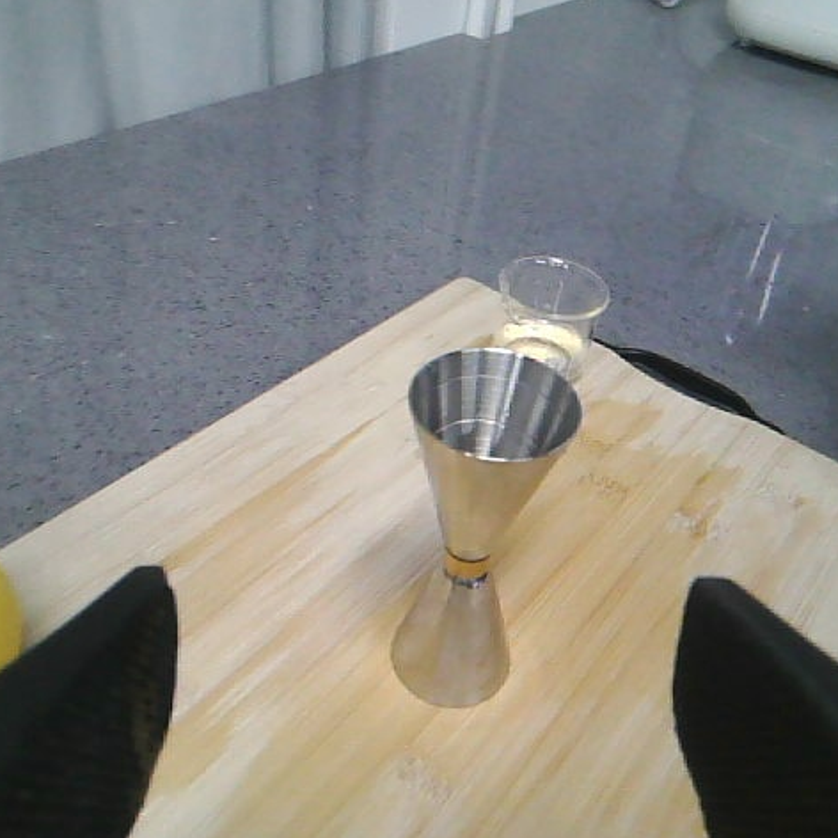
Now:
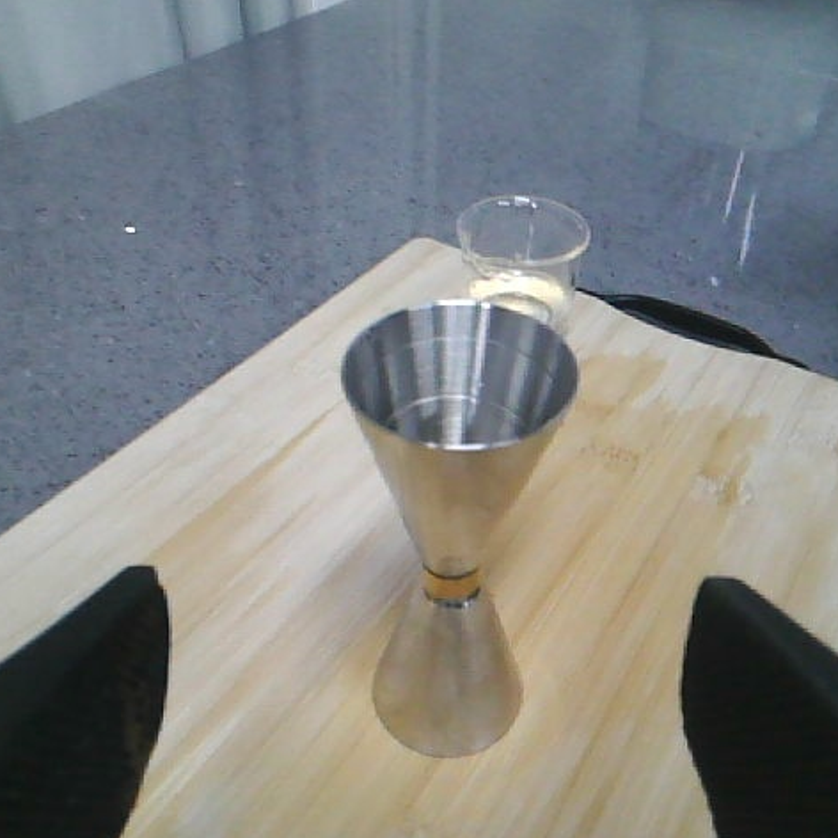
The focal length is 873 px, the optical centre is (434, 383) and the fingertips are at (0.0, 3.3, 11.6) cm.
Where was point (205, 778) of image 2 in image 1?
[256, 697]
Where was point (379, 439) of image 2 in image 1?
[430, 443]
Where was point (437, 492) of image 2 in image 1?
[466, 491]
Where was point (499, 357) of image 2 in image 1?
[524, 396]
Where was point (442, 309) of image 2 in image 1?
[486, 354]
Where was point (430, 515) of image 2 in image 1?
[458, 508]
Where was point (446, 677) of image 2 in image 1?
[453, 642]
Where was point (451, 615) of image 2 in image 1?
[463, 592]
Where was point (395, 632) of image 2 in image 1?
[414, 604]
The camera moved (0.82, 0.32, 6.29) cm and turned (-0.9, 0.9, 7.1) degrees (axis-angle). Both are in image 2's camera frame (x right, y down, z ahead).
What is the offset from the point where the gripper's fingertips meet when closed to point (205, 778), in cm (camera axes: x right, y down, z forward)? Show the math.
In image 1: (256, 697)
Lens distortion: small
Without the rotation = (256, 697) rotated by (0.9, -0.9, -7.1) degrees = (282, 703)
Shift in x = 282 - 205 = 77 px
Pixels from centre = 282 - 434 = -152 px
Depth = (focal length * move right - pixels from centre * move ahead) / shift = (873 * 0.82 - (-152) * 6.29) / 77 = (715.86 - (-956.08)) / 77 = 1671.94 / 77 = 21.7 cm
Right of the camera ~ -5.6 cm
Down from the camera ~ 9.7 cm
From the fingertips = (right, down, depth) - fingertips = (-5.6, 9.7, 21.7) - (0.0, 3.3, 11.6) = (-5.6, 6.4, 10.1) cm
Between the fingers? no
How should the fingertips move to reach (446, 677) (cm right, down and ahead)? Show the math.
In image 1: (453, 642)
Lens distortion: small
Without the rotation = (453, 642) rotated by (0.9, -0.9, -7.1) degrees = (470, 624)
Shift in y = 624 - 677 = -53 px
Pixels from centre = 624 - 383 = 241 px
Depth = (focal length * move down - pixels from centre * move ahead) / shift = (873 * 0.32 - 241 * 6.29) / (-53) = (279.36 - 1515.89) / (-53) = -1236.53 / (-53) = 23.3 cm
Right of the camera = (x - centre x) * depth / focal length = (446 - 434) * 23.3 / 873 = 0.3 cm
Down from the camera = (y - centre y) * depth / focal length = (677 - 383) * 23.3 / 873 = 7.8 cm
From the fingertips = (right, down, depth) - fingertips = (0.3, 7.8, 23.3) - (0.0, 3.3, 11.6) = (0.3, 4.5, 11.7) cm
Between the fingers? no
